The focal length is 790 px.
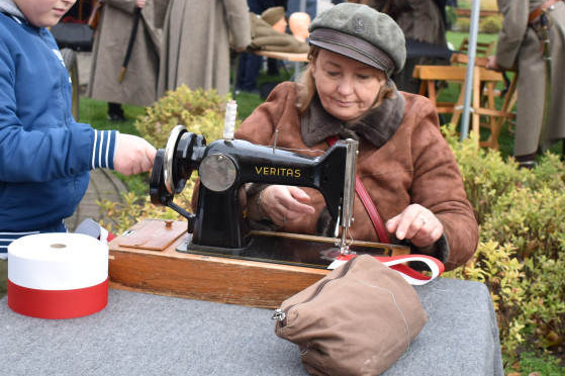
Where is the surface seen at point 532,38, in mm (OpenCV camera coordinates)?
(2119, -1269, 6695)

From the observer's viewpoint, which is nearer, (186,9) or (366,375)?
(366,375)

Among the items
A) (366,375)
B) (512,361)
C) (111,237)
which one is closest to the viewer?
(366,375)

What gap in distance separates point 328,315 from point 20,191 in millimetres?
870

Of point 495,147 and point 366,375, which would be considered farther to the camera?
point 495,147

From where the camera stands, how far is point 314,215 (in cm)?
221

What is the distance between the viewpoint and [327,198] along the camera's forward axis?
1.87 metres

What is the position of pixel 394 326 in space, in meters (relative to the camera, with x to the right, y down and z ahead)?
(0.20, 0.25, 1.45)

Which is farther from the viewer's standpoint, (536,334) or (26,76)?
(536,334)

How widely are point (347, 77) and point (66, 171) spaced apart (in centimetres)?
84

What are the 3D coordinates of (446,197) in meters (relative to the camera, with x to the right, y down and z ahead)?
(0.45, 0.03, 2.20)

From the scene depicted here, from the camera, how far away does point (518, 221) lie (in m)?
4.00

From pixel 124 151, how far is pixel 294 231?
0.68m

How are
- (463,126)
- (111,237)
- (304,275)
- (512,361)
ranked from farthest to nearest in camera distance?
(463,126)
(512,361)
(111,237)
(304,275)

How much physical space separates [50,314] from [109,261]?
0.25 m

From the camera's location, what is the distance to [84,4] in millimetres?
12180

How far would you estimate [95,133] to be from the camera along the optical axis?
5.66ft

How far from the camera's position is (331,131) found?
223 cm

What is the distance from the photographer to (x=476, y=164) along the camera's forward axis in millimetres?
4851

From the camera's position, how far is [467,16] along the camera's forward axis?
33509mm

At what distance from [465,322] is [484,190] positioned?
2995 millimetres

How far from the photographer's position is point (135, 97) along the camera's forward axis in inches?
301

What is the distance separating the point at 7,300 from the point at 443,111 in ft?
22.2
